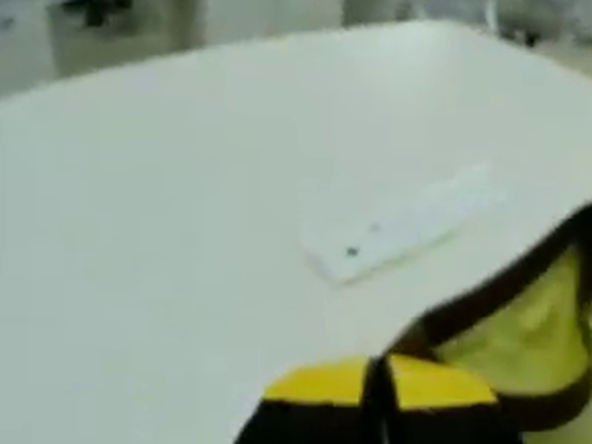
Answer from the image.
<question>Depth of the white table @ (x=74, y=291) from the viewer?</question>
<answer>Approx. 31.8 centimetres.</answer>
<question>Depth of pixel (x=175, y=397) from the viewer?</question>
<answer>Approx. 25.5 centimetres.</answer>
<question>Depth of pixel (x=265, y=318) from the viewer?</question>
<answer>Approx. 30.5 centimetres.</answer>
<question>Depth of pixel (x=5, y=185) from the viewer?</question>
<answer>Approx. 42.9 centimetres.</answer>
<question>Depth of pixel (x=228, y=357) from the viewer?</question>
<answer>Approx. 28.0 centimetres.</answer>
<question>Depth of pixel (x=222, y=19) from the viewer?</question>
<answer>Approx. 194.8 centimetres.</answer>
